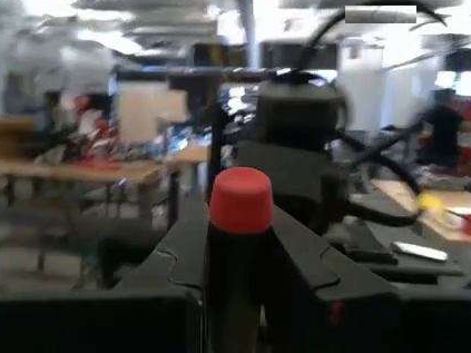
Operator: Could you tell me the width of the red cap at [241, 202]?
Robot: 1.4 cm, roughly.
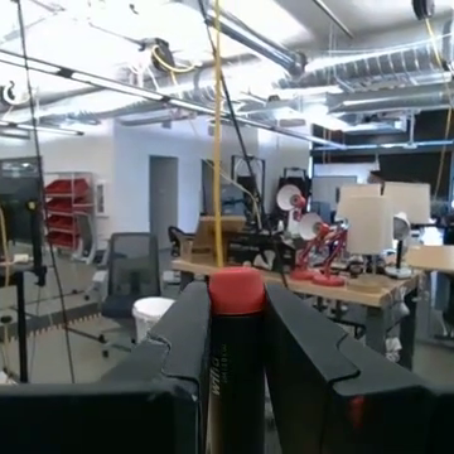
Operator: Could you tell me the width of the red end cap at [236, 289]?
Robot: 1.3 cm, roughly.
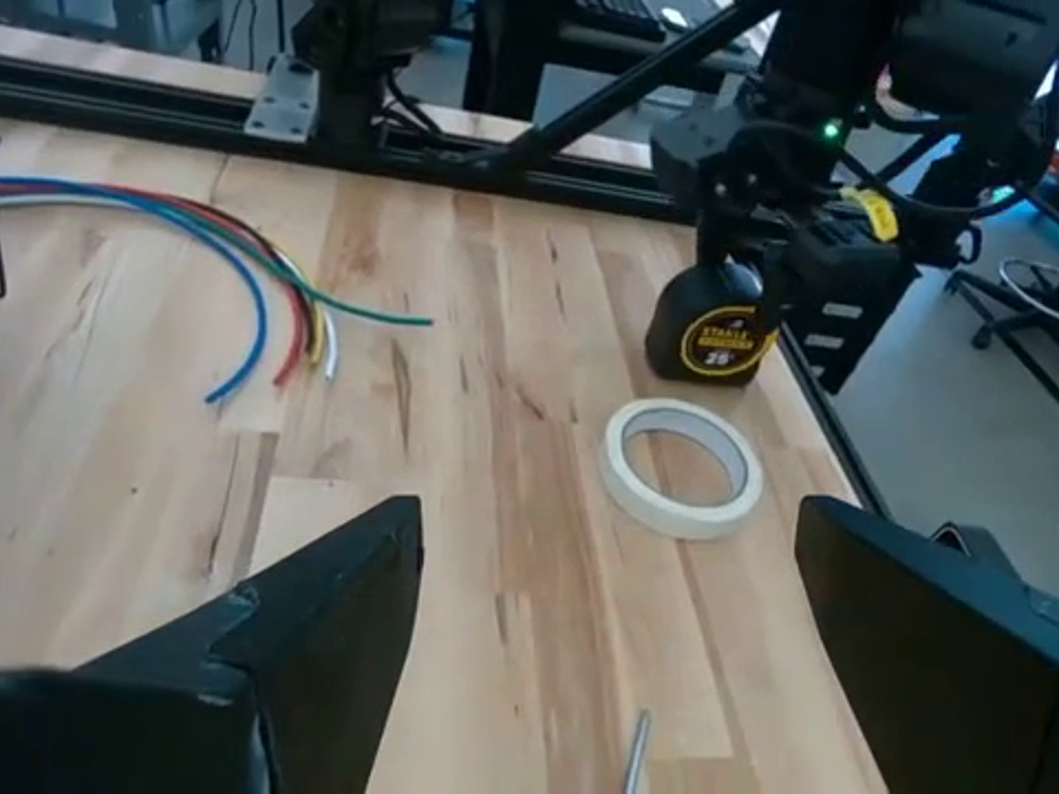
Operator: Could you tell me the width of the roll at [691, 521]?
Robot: 9.5 cm, roughly.
